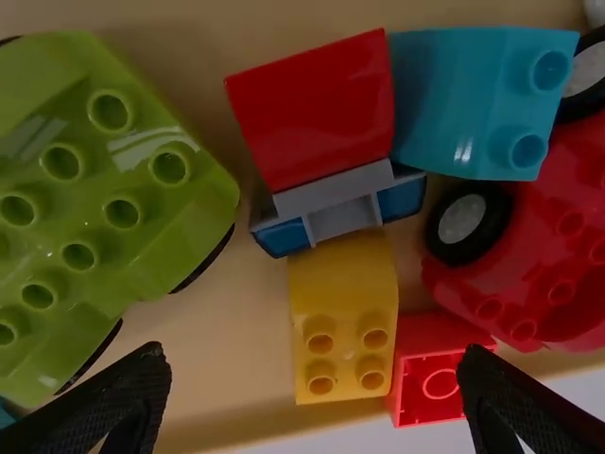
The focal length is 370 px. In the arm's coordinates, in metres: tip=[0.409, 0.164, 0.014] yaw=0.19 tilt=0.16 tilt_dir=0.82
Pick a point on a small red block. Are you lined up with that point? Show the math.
Small red block: at (430, 374)
Going straight down, the gripper lands at: (306, 332)
Error right in the picture ~ 0.040 m
Error up in the picture ~ -0.019 m
Picture right, in the arm's axes = (cos(yaw), sin(yaw)) = (cos(0.19), sin(0.19)) = (0.982, 0.189)
Picture up, in the arm's axes = (-sin(yaw), cos(yaw)) = (-0.189, 0.982)
Move = error right * picture right + error up * picture up = 0.040 * (0.982, 0.189) + (-0.019) * (-0.189, 0.982) = (0.043, -0.011) m
New position = tip + move = (0.409, 0.164) + (0.043, -0.011) = (0.452, 0.153) m
Length of the move = sqrt(0.043**2 + (-0.011)**2) = 0.044 m
Lined up (within 0.02 m)? 0.044 >= 0.02, so no
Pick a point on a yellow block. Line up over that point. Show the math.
Yellow block: at (343, 316)
Going straight down, the gripper lands at: (306, 332)
Error right in the picture ~ 0.011 m
Error up in the picture ~ 0.004 m
Picture right, in the arm's axes = (cos(yaw), sin(yaw)) = (cos(0.19), sin(0.19)) = (0.982, 0.189)
Picture up, in the arm's axes = (-sin(yaw), cos(yaw)) = (-0.189, 0.982)
Move = error right * picture right + error up * picture up = 0.011 * (0.982, 0.189) + 0.004 * (-0.189, 0.982) = (0.010, 0.006) m
New position = tip + move = (0.409, 0.164) + (0.010, 0.006) = (0.419, 0.170) m
Length of the move = sqrt(0.010**2 + 0.006**2) = 0.012 m
Lined up before the move (within 0.02 m)? 0.012 < 0.02, so yes
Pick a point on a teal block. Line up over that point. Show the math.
Teal block: at (481, 99)
Going straight down, the gripper lands at: (306, 332)
Error right in the picture ~ 0.037 m
Error up in the picture ~ 0.064 m
Picture right, in the arm's axes = (cos(yaw), sin(yaw)) = (cos(0.19), sin(0.19)) = (0.982, 0.189)
Picture up, in the arm's axes = (-sin(yaw), cos(yaw)) = (-0.189, 0.982)
Move = error right * picture right + error up * picture up = 0.037 * (0.982, 0.189) + 0.064 * (-0.189, 0.982) = (0.024, 0.070) m
New position = tip + move = (0.409, 0.164) + (0.024, 0.070) = (0.433, 0.234) m
Length of the move = sqrt(0.024**2 + 0.070**2) = 0.074 m
Lined up before the move (within 0.02 m)? 0.074 >= 0.02, so no
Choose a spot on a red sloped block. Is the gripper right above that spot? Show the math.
Red sloped block: at (316, 109)
Going straight down, the gripper lands at: (306, 332)
Error right in the picture ~ 0.002 m
Error up in the picture ~ 0.063 m
Picture right, in the arm's axes = (cos(yaw), sin(yaw)) = (cos(0.19), sin(0.19)) = (0.982, 0.189)
Picture up, in the arm's axes = (-sin(yaw), cos(yaw)) = (-0.189, 0.982)
Move = error right * picture right + error up * picture up = 0.002 * (0.982, 0.189) + 0.063 * (-0.189, 0.982) = (-0.010, 0.062) m
New position = tip + move = (0.409, 0.164) + (-0.010, 0.062) = (0.399, 0.226) m
Length of the move = sqrt((-0.010)**2 + 0.062**2) = 0.063 m
Lined up (within 0.02 m)? 0.063 >= 0.02, so no
